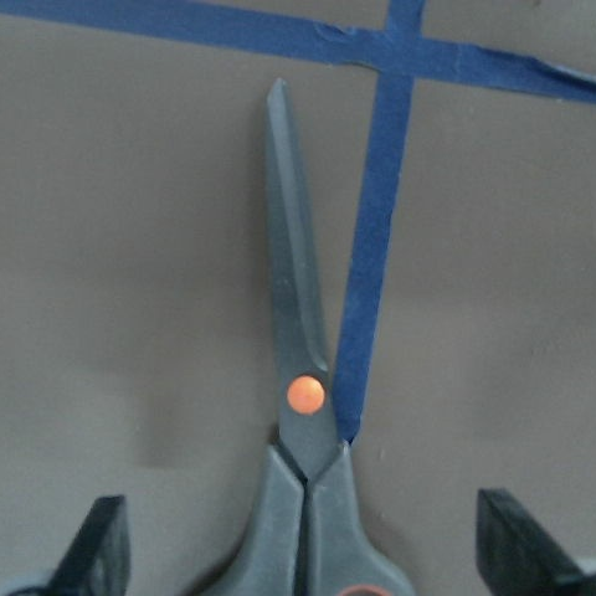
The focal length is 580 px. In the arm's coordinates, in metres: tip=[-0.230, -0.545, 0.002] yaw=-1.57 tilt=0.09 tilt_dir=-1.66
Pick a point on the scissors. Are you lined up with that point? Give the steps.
Scissors: pixel (307, 546)
Going straight down, the gripper lands at: (298, 507)
Offset right in the image ≈ 0.002 m
Offset up in the image ≈ -0.012 m
Image right, in the arm's axes = (cos(yaw), sin(yaw)) = (cos(-1.57), sin(-1.57)) = (0.001, -1.000)
Image up, in the arm's axes = (-sin(yaw), cos(yaw)) = (1.000, 0.001)
Move = offset right * image right + offset up * image up = 0.002 * (0.001, -1.000) + (-0.012) * (1.000, 0.001) = (-0.012, -0.002) m
Target = tip + move = (-0.230, -0.545) + (-0.012, -0.002) = (-0.242, -0.547) m
Distance to move = sqrt((-0.012)^2 + (-0.002)^2) = 0.012 m
Lined up (within 0.02 m)? 0.012 < 0.02, so yes
